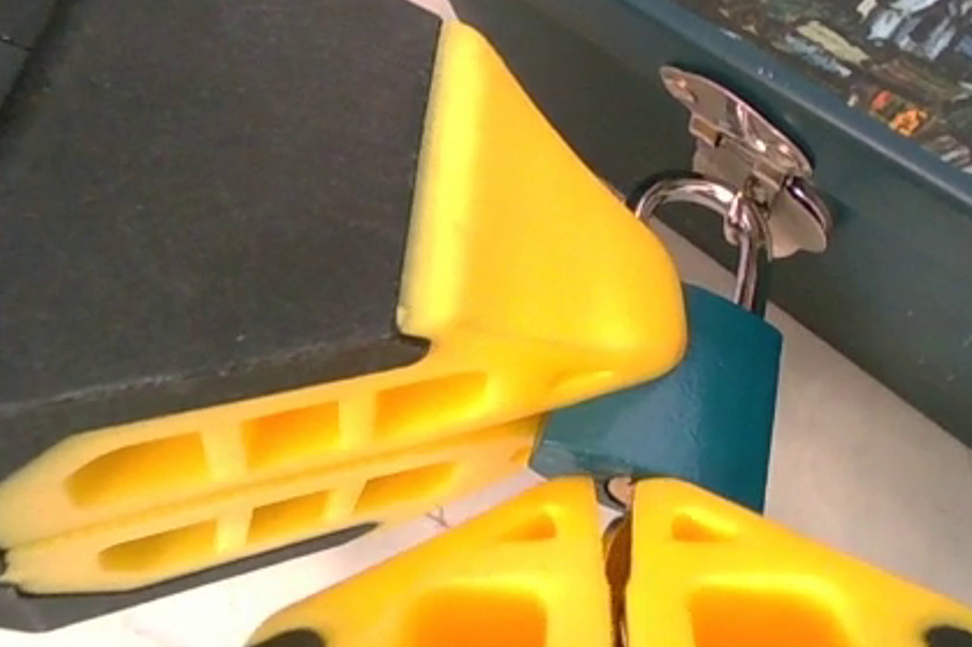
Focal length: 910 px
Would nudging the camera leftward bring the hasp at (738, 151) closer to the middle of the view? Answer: no
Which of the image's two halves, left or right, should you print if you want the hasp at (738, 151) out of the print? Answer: left
